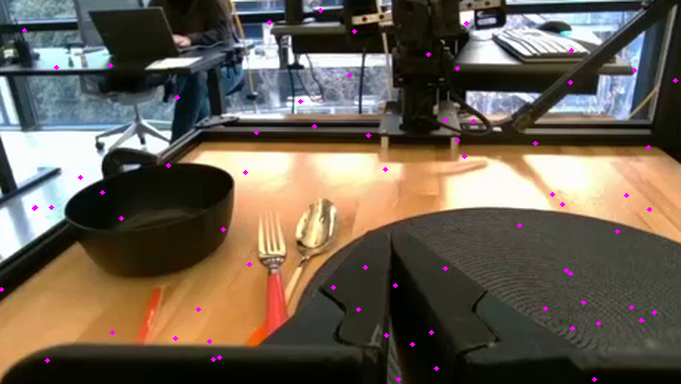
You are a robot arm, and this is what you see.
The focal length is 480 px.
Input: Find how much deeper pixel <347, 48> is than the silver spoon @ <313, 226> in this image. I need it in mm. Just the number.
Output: 606
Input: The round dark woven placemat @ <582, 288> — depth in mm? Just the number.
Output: 401
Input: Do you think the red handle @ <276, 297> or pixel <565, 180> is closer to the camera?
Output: red handle @ <276, 297>
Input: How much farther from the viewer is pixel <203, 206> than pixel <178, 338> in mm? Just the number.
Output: 185
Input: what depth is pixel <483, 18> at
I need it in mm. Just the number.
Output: 564
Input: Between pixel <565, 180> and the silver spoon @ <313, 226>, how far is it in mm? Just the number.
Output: 347
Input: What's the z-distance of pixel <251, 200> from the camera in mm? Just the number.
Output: 593
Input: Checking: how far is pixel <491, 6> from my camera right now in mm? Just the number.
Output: 548
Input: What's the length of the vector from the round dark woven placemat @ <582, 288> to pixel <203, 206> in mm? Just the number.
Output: 398
